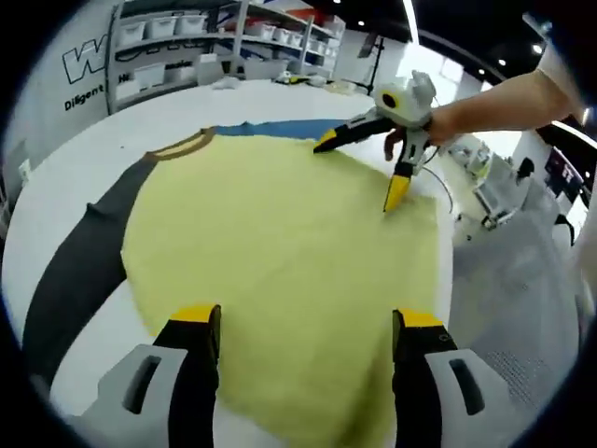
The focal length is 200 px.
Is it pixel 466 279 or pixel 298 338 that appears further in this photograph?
pixel 466 279

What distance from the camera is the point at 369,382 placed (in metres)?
0.101

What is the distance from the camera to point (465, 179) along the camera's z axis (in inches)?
119.28

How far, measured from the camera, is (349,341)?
0.124 m

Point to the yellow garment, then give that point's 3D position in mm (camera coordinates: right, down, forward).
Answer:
(280, 252), at (-19, 25, 169)

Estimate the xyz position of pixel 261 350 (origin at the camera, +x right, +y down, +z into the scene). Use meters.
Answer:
(-0.027, 0.084, 0.110)

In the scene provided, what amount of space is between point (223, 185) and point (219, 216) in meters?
0.051

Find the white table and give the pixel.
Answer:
(93, 159)

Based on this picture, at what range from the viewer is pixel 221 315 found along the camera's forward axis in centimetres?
11.8

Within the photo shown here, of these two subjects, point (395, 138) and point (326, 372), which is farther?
point (395, 138)

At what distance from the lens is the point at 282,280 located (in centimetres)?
15.1

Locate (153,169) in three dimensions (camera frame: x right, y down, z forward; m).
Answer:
(-0.210, -0.076, 0.214)

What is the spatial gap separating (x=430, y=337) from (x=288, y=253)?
0.421ft

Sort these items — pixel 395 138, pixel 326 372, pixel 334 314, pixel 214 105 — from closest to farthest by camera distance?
pixel 326 372, pixel 334 314, pixel 395 138, pixel 214 105

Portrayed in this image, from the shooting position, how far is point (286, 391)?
0.092m

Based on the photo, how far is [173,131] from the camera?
1.042 feet

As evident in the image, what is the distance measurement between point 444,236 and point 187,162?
14.95 inches

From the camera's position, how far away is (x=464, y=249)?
0.704 feet

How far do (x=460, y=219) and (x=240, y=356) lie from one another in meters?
2.638
